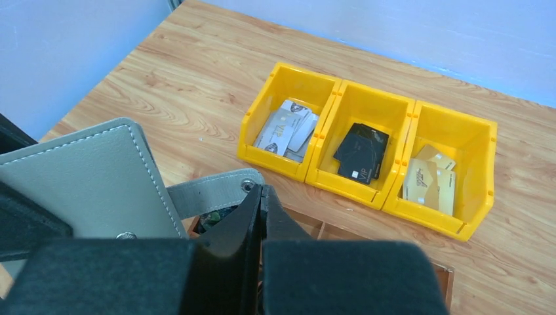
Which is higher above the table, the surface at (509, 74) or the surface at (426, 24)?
The surface at (426, 24).

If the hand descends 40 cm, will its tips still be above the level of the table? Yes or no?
No.

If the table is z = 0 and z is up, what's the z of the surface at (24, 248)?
Around 33 cm.

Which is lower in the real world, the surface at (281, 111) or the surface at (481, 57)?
The surface at (281, 111).

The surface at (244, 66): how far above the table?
Around 0 cm.

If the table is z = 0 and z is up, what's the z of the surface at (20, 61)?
Around 11 cm.

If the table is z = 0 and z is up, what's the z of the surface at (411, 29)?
Around 7 cm.

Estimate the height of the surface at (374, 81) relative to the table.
Around 0 cm.

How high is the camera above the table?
Around 44 cm.

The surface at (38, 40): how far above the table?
Around 12 cm.

